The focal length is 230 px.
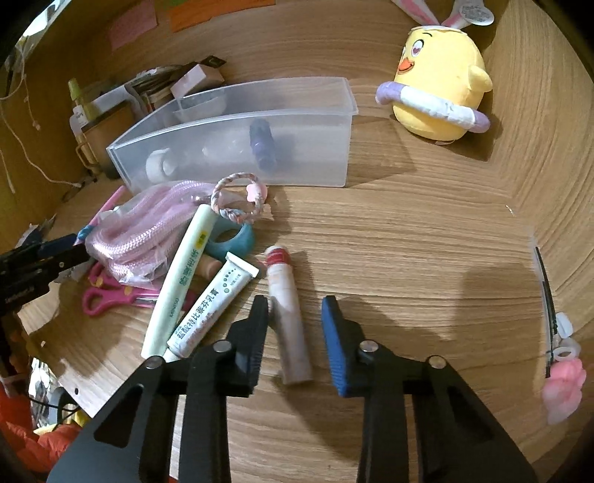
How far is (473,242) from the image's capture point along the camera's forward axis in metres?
0.146

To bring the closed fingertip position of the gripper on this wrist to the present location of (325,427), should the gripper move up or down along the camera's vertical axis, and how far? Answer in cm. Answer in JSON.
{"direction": "down", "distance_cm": 5.3}

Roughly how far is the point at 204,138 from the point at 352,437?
0.770 feet

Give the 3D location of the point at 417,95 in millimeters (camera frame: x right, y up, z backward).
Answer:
(137, 165, -182)

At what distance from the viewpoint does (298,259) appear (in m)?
0.156

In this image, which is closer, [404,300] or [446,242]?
[404,300]

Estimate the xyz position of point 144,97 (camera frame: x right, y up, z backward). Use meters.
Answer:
(-0.254, 0.255, -0.268)

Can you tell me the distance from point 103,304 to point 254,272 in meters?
0.134

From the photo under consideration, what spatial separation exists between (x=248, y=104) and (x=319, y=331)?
1.008ft

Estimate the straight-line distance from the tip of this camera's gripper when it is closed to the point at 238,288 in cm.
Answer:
3.6

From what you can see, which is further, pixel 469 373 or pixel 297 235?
pixel 297 235

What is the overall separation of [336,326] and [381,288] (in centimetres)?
5.8

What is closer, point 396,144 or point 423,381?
point 423,381

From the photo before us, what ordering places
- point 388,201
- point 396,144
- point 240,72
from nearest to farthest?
1. point 388,201
2. point 396,144
3. point 240,72

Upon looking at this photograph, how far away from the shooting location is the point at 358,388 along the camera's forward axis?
0.061 metres

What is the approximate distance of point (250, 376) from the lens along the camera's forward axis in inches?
2.65

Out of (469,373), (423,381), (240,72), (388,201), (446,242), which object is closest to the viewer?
(423,381)

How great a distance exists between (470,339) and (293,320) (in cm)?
11.3

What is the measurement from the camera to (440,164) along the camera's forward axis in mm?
218

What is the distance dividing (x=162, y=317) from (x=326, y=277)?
10.4 centimetres

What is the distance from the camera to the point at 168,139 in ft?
0.569

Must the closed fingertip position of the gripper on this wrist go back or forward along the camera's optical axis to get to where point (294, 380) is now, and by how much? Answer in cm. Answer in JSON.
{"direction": "back", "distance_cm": 2.9}

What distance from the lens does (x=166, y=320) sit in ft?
0.374

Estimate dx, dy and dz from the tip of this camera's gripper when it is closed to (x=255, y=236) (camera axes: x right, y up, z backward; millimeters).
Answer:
(-29, 44, -43)

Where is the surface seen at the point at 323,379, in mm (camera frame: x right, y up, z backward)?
(16, -69, -104)

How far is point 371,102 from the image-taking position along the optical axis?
336 mm

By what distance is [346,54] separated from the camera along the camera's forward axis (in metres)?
0.275
